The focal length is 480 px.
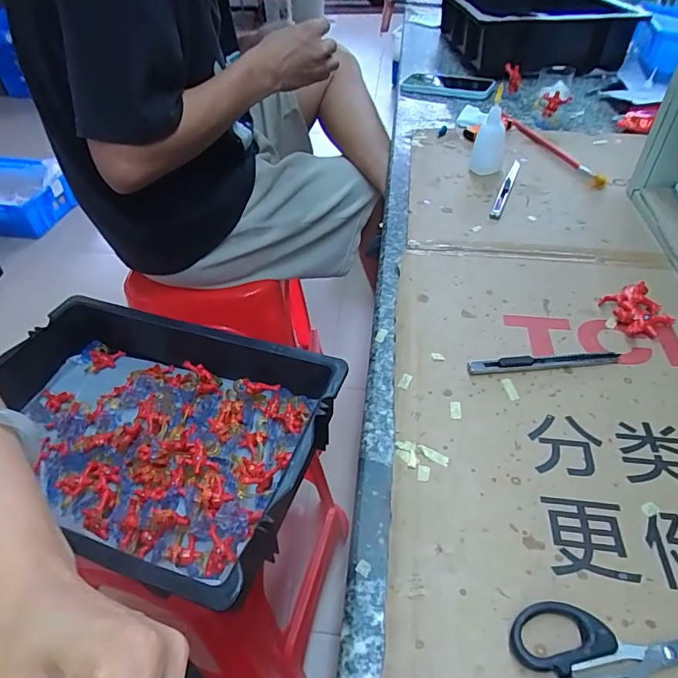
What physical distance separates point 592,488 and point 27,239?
2449 mm

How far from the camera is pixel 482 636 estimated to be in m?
0.252

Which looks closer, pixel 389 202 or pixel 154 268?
pixel 389 202

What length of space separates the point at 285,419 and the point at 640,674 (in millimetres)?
455

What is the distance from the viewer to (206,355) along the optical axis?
70.0 centimetres

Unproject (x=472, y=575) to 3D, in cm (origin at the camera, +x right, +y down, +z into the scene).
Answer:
(7.7, 13.7, 27.3)

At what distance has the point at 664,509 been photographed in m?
0.299

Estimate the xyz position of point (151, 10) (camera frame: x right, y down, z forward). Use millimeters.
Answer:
(-216, -378, 563)

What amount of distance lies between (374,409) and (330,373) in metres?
0.230

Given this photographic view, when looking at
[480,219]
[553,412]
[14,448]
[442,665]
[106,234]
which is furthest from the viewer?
[106,234]

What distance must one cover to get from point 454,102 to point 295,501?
87.8 centimetres

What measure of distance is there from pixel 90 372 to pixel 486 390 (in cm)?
61.0

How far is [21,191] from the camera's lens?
7.899 ft

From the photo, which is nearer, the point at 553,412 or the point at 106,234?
the point at 553,412

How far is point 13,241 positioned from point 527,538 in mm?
2482

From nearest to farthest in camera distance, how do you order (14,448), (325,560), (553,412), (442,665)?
(442,665) < (14,448) < (553,412) < (325,560)

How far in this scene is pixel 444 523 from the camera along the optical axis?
0.970ft

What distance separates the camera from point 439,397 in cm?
37.1

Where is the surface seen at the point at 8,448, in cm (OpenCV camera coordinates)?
(-18.2, 6.1, 26.8)

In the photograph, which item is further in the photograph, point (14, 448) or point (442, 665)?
point (14, 448)

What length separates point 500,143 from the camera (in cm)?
61.1

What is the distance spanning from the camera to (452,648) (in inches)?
9.79

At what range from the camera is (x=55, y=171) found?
2.269 m
